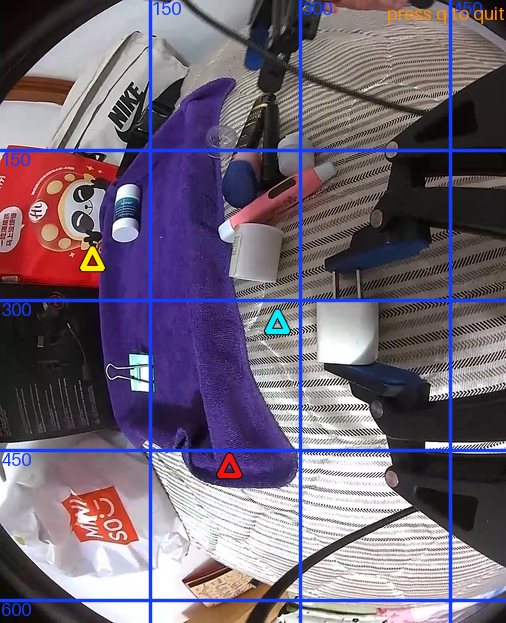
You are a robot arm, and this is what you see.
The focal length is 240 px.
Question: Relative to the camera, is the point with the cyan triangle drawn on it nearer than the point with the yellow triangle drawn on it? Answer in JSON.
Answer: {"result": true}

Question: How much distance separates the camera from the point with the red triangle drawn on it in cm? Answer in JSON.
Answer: {"result_cm": 12.6}

